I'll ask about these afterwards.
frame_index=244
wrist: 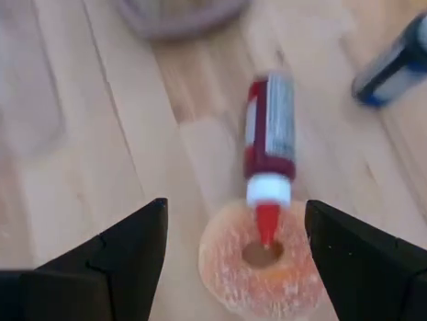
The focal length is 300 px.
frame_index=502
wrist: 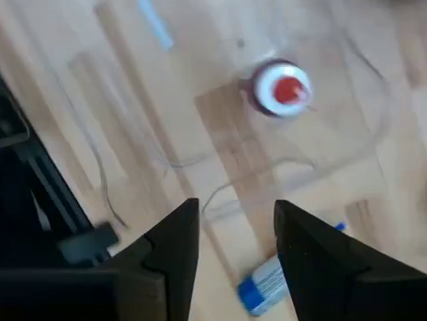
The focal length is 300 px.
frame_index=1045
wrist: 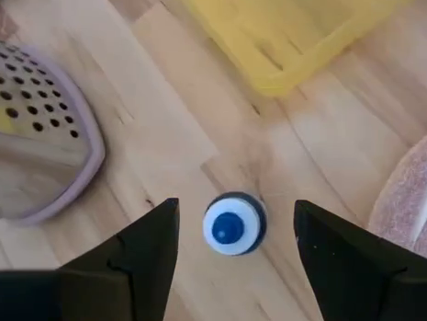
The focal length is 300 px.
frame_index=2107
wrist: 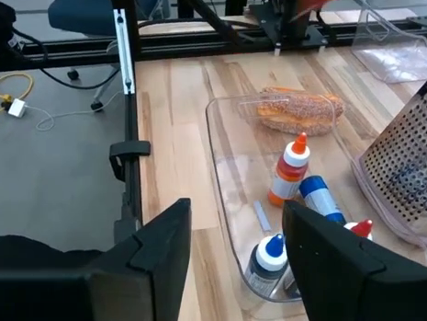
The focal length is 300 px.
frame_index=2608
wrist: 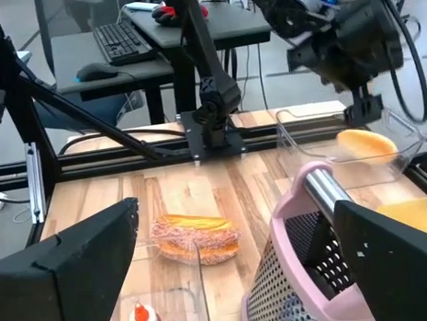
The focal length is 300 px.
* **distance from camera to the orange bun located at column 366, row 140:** 26.5 inches
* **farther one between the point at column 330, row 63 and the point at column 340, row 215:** The point at column 330, row 63
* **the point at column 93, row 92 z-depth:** 36.2 inches
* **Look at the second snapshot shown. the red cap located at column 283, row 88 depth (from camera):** 6.3 inches
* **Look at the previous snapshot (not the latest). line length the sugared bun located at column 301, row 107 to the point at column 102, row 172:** 50.4 inches
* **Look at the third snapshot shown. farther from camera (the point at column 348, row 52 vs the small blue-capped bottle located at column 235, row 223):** The point at column 348, row 52
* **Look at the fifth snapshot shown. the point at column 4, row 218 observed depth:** 68.1 inches
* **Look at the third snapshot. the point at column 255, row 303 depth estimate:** 9.0 inches
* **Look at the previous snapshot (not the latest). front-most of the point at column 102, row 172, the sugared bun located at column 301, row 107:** The sugared bun located at column 301, row 107
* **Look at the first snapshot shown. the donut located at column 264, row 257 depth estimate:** 7.8 inches
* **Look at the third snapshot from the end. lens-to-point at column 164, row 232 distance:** 3.2 inches
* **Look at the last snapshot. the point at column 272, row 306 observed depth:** 11.8 inches
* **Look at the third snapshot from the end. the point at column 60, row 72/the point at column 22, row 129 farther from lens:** The point at column 60, row 72
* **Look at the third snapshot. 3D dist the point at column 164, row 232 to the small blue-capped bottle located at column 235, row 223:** 2.5 inches
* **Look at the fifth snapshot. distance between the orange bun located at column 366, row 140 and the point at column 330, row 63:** 11.7 inches
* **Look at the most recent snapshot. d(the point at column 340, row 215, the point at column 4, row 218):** 82.5 inches
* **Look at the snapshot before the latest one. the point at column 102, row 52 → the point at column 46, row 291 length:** 26.2 inches
